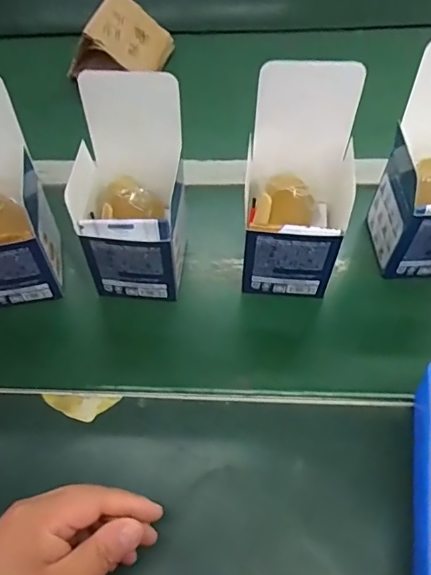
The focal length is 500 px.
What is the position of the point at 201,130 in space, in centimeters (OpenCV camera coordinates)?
(-2.4, -24.0, 79.7)

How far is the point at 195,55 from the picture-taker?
735 millimetres

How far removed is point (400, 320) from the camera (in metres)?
0.520

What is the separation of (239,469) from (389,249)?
0.251m

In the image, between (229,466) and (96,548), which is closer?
(96,548)

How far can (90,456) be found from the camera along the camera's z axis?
1.342 ft

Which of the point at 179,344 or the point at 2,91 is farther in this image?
the point at 179,344

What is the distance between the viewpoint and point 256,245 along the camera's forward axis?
44.5 centimetres

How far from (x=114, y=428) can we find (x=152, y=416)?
1.37 inches

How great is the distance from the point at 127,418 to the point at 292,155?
0.900 ft

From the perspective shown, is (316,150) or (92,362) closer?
(316,150)

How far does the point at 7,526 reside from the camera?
0.937 feet

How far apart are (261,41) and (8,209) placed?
476 mm

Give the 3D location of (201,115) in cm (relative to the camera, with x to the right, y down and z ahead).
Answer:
(-2.3, -25.7, 78.1)

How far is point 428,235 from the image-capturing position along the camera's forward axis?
1.501 feet

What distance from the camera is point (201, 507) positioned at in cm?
38.7

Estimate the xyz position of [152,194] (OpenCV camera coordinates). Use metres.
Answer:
(-0.057, -0.082, 0.455)

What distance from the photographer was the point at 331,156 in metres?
0.459

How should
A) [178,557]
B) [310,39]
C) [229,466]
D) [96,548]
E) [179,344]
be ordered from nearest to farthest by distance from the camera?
[96,548] → [178,557] → [229,466] → [179,344] → [310,39]

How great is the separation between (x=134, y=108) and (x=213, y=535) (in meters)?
0.349

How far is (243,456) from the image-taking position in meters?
0.407

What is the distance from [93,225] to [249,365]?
0.722 feet

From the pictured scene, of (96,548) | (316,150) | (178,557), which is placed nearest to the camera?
(96,548)
